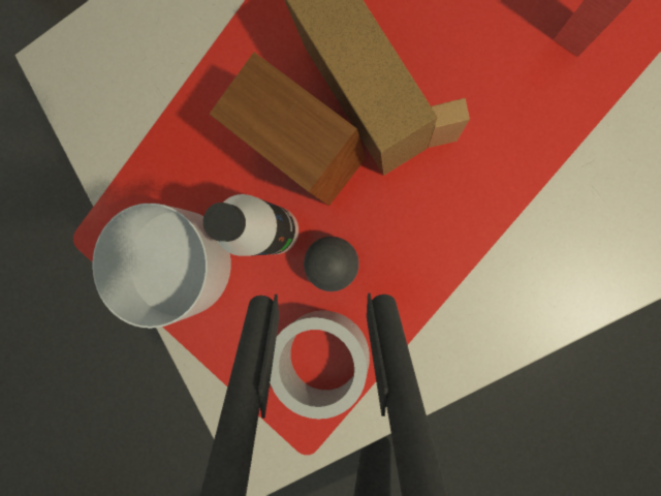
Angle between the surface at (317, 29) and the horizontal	0 deg
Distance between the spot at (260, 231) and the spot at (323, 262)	7.6 cm
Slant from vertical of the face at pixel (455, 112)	90 deg
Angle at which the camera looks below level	81 deg
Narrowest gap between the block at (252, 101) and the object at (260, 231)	3.2 cm
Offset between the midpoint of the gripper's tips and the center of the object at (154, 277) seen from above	22.2 cm
